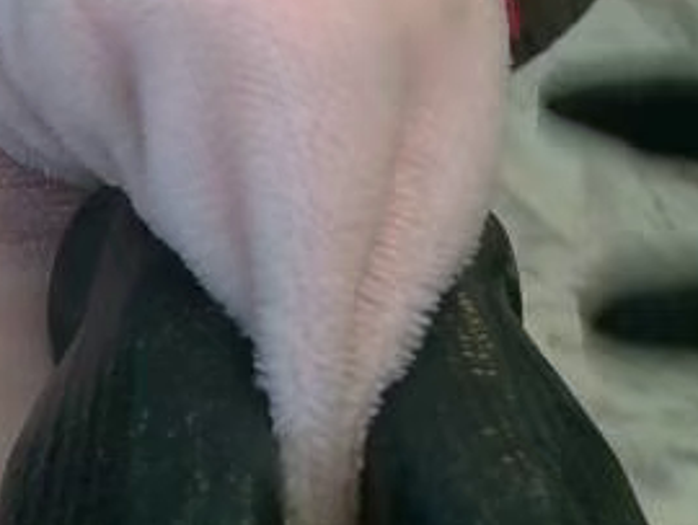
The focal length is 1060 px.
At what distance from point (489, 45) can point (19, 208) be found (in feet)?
0.178

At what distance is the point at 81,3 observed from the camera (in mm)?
69

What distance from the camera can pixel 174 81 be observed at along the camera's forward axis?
6.6cm

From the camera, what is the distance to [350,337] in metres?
0.063

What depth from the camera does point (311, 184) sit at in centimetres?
6.3

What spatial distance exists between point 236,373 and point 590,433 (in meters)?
0.021

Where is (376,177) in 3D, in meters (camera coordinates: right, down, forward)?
(0.002, -0.005, 0.065)

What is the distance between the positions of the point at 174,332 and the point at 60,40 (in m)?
0.024

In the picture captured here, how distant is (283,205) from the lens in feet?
0.206

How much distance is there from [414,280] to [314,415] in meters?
0.010

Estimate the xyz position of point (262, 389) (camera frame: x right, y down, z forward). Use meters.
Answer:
(-0.005, 0.007, 0.061)

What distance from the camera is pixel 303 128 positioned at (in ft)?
0.208

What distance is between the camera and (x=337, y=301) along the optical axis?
6.2 centimetres

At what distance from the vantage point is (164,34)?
0.217 ft

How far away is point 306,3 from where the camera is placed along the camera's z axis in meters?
0.065

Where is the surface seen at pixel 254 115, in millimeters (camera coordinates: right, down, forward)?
(-6, -9, 64)
